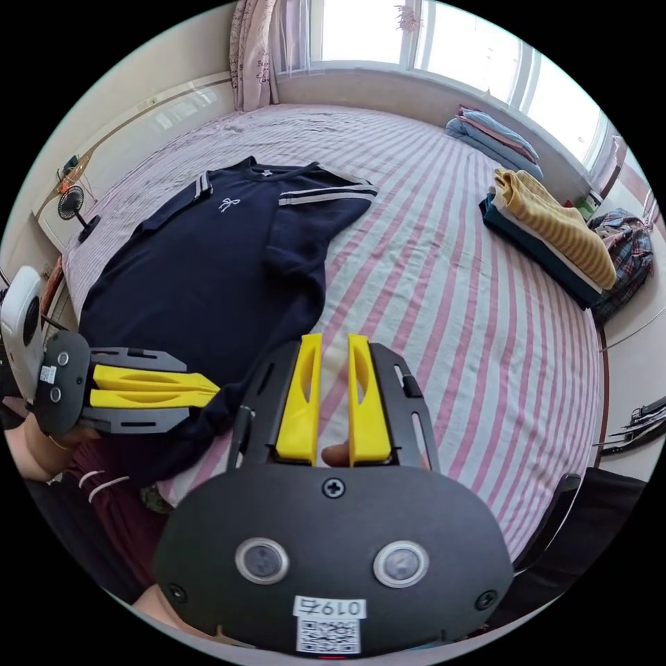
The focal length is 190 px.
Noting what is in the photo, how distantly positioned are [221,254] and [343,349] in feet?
0.936

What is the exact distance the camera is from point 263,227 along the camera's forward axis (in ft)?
1.082

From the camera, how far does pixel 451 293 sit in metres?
0.281

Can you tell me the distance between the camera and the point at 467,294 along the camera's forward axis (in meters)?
0.281

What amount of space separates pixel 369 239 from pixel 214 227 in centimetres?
33.2

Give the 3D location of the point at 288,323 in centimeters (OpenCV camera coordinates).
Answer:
(-6.0, -1.9, 24.4)

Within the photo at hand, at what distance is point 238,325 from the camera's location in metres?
0.261

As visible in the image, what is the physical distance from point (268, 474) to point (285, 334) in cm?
20.1

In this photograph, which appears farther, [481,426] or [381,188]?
[381,188]

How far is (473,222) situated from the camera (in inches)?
14.29

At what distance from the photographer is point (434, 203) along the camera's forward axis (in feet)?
1.244

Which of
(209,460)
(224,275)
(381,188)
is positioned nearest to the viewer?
(209,460)

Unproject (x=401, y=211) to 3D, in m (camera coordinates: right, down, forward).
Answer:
(0.143, -0.274, 0.356)

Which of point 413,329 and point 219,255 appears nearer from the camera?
point 413,329

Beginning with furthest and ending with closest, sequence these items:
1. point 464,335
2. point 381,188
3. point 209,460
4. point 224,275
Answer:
point 381,188, point 224,275, point 464,335, point 209,460

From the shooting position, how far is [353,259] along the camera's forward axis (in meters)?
0.303

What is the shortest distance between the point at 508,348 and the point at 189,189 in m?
0.921

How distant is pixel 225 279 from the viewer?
0.948ft

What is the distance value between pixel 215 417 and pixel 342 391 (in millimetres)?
154

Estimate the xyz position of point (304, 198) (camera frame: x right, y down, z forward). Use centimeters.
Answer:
(-6.5, -29.4, 34.3)

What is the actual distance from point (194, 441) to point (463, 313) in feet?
1.355

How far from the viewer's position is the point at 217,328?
25.9 cm
